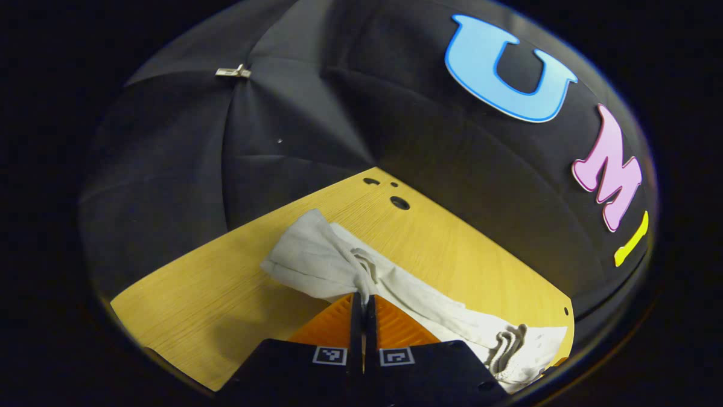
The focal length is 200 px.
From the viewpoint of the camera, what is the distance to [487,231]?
51.6 cm

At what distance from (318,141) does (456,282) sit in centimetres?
53.6

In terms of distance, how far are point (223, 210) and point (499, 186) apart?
801 millimetres

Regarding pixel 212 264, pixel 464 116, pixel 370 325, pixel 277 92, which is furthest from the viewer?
pixel 277 92

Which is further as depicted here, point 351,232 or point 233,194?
point 233,194

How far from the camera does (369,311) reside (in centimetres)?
11.2

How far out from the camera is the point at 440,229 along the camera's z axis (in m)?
0.44

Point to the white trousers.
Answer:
(341,265)

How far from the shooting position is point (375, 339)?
78 millimetres

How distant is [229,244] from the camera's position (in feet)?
0.66

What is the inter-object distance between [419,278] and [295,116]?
54.8cm

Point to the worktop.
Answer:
(208, 292)

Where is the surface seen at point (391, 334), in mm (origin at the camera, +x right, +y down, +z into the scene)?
(16, 81, 82)

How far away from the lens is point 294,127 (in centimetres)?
49.4

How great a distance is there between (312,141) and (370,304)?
52.5cm

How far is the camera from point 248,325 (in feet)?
0.42

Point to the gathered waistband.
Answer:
(507, 346)

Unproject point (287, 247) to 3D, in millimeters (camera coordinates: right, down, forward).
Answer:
(-65, 43, 157)

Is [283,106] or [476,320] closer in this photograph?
[476,320]

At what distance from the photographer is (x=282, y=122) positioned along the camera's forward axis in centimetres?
47.5
